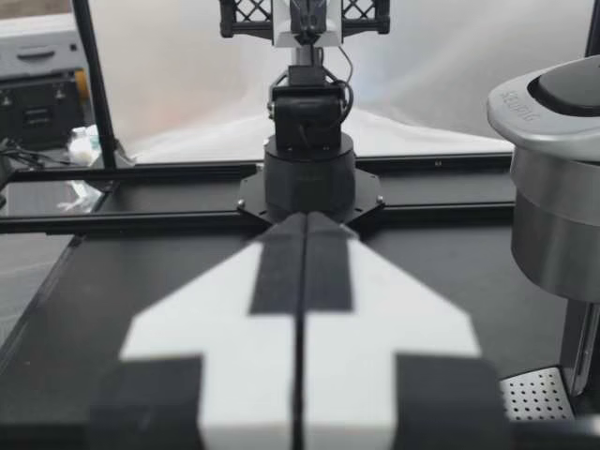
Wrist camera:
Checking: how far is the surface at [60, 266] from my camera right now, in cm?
I'd say 72.4 cm.
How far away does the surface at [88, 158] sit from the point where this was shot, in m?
1.067 m.
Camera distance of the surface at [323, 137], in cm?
74.8 cm, roughly.
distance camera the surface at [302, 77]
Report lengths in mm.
It's roughly 711 mm from the lens.
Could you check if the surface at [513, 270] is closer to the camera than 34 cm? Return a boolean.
false
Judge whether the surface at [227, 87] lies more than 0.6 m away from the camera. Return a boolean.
true
